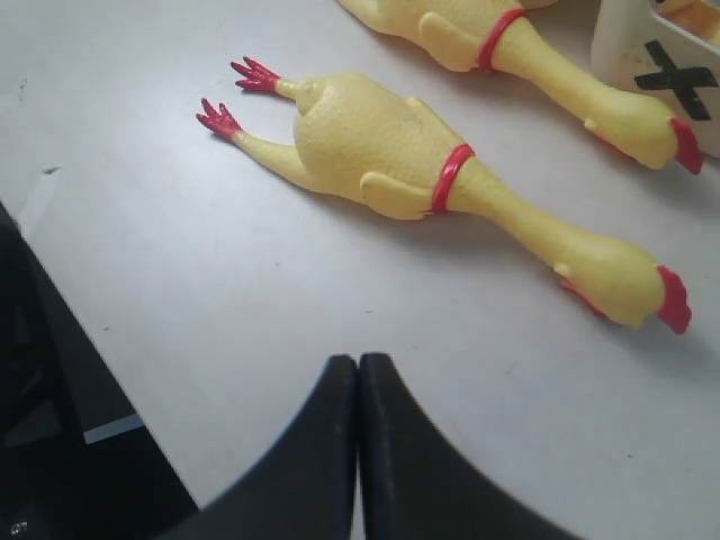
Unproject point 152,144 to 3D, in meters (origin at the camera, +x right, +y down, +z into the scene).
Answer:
(-0.173, -0.086, 0.470)

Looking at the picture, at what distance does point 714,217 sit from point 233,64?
388 mm

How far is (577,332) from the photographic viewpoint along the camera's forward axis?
0.358 metres

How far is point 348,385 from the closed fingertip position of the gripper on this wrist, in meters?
0.022

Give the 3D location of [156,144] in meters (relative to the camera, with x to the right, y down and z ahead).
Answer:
(-0.169, -0.086, 0.469)

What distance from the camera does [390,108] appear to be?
374 millimetres

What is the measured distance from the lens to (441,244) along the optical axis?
0.395 metres

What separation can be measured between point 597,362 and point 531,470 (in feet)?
0.257

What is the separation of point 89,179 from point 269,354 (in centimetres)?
22.5

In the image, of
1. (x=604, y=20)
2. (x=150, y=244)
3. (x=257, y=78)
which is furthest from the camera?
(x=257, y=78)

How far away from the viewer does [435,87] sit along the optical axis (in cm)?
44.6

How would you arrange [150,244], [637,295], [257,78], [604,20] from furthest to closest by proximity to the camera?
[257,78] → [150,244] → [604,20] → [637,295]

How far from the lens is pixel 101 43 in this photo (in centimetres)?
52.4

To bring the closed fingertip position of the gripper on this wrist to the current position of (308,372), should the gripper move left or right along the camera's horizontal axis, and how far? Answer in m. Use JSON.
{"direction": "left", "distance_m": 0.033}

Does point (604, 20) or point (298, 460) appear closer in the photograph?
point (298, 460)

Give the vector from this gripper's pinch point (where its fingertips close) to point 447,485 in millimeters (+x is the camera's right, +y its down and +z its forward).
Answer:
(12, -2, -51)

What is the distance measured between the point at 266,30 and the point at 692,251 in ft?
1.253

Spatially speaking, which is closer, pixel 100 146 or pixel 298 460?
pixel 298 460

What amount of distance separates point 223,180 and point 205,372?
0.152m

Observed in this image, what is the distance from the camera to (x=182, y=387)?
0.387 m

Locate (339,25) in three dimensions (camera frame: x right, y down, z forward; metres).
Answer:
(-0.017, -0.193, 0.486)

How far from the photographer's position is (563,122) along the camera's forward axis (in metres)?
0.416

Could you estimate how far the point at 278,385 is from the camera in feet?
1.236

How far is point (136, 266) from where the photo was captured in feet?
1.407

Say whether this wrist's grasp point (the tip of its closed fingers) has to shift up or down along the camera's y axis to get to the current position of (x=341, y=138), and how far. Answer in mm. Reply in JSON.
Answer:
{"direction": "up", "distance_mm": 105}

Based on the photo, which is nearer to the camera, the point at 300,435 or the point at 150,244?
the point at 300,435

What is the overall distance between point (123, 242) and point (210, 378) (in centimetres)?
13.6
